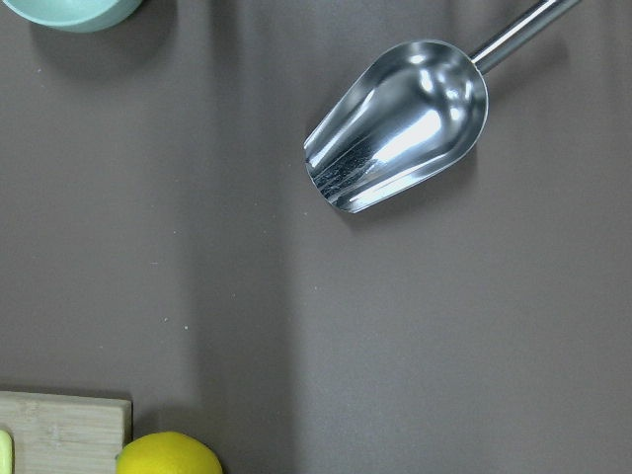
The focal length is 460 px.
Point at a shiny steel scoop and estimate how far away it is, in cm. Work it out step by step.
Location: (400, 122)
Edges: (393, 47), (483, 128)
Apparent size = √((483 - 393)² + (128 - 47)²) = 121 px
Actual size ≈ 8.9 cm
Depth = focal length · actual size / apparent size = 460 · 8.9 / 121 = 33.8 cm
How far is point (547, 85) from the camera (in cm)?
36.5
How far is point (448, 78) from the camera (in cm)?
33.9
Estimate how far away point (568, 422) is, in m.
0.369
